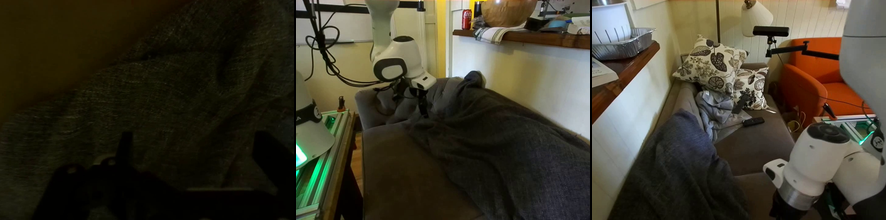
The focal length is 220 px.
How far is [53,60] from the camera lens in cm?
36.0

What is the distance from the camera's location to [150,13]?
1.172 feet

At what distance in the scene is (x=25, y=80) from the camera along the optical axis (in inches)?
14.50

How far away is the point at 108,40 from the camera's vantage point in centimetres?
36.5

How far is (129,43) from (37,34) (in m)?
0.137

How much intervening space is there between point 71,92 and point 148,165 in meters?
0.190

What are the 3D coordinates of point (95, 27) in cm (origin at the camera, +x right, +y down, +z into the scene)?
(-7.8, -12.7, 34.9)

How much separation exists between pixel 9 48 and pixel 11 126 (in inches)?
5.17

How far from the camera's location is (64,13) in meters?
0.329

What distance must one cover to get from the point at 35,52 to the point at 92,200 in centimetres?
30.4

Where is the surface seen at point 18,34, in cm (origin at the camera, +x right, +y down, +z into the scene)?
(-18.5, -10.9, 33.1)

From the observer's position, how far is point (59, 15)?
32.9 centimetres

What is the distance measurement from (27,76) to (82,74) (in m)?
0.084

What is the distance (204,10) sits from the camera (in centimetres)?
35.3

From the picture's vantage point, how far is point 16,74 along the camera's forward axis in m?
0.360

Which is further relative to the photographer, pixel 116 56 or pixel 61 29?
pixel 116 56

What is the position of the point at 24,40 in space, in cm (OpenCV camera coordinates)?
(-18.0, -10.2, 33.6)

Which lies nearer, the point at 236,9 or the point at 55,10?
the point at 55,10

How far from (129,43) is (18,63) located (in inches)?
6.89

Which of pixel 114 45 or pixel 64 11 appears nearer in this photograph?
pixel 64 11

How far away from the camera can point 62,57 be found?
36.2cm
